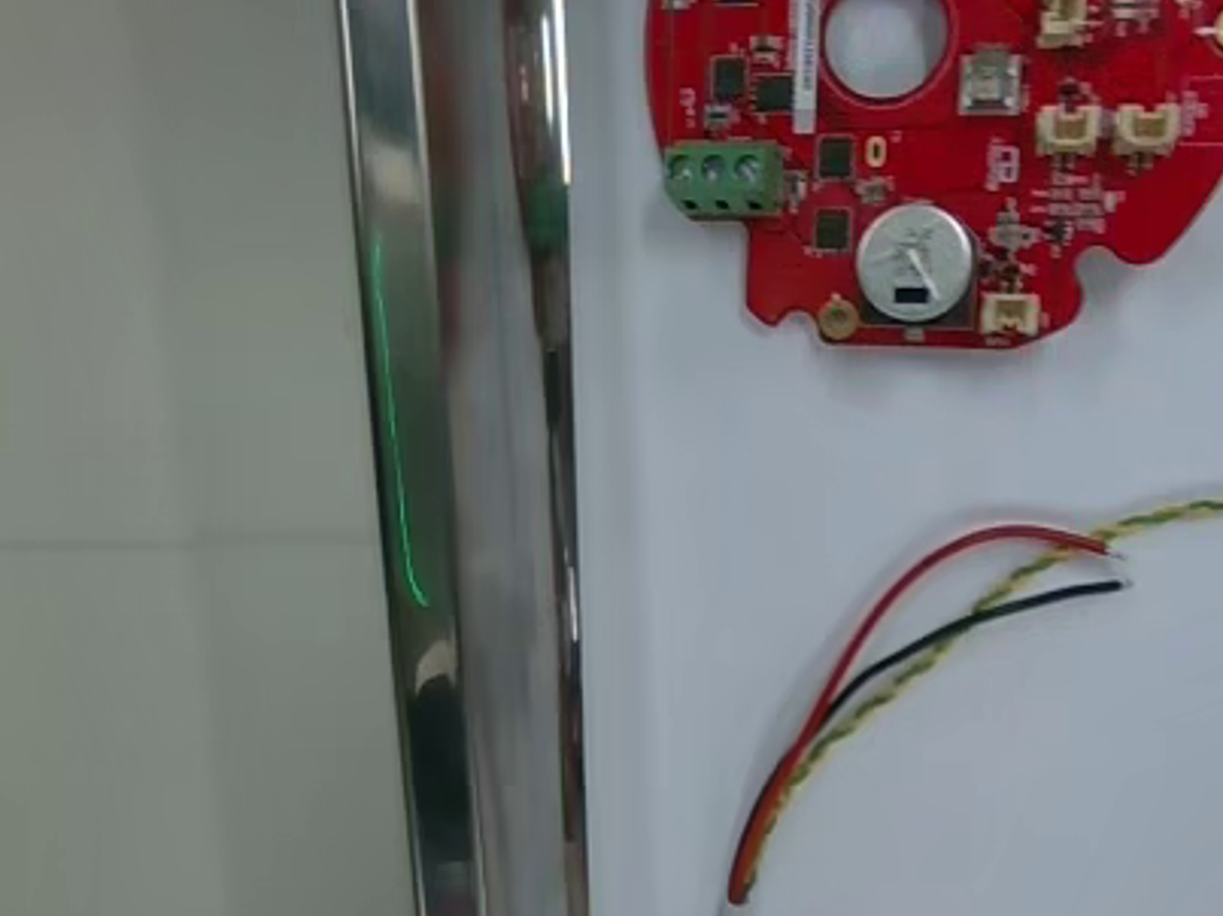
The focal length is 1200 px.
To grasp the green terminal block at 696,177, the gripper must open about 0.01 m.
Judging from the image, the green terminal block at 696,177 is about 0.02 m long.
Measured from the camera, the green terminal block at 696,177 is 0.18 m away.
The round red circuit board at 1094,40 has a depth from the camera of 0.17 m.
